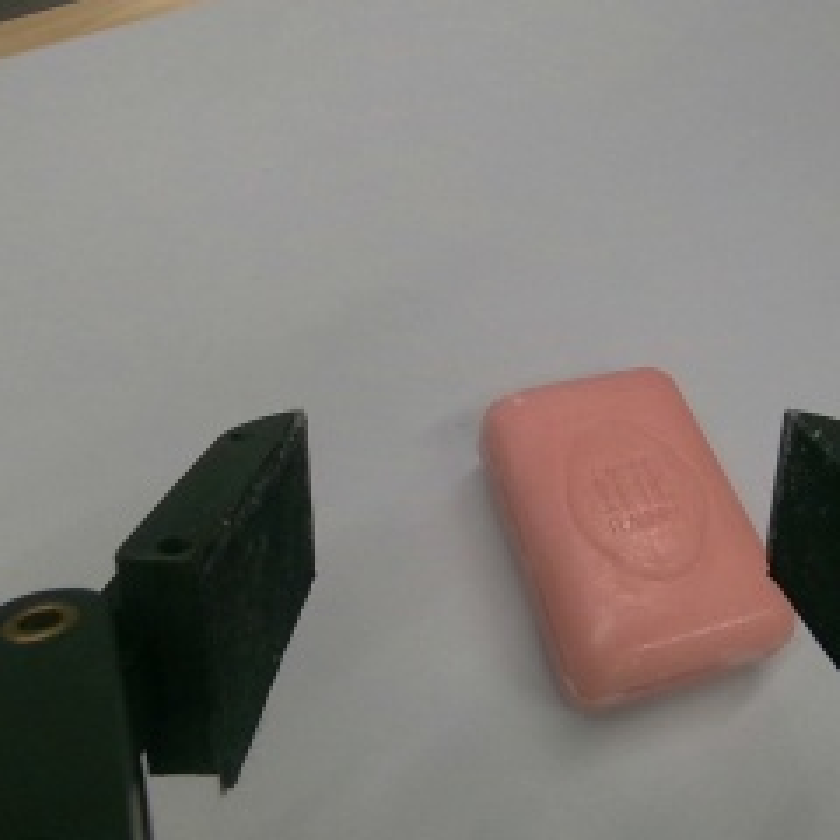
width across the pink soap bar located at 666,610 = 5.1 cm
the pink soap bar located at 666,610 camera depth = 16.0 cm
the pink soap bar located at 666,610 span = 7.5 cm
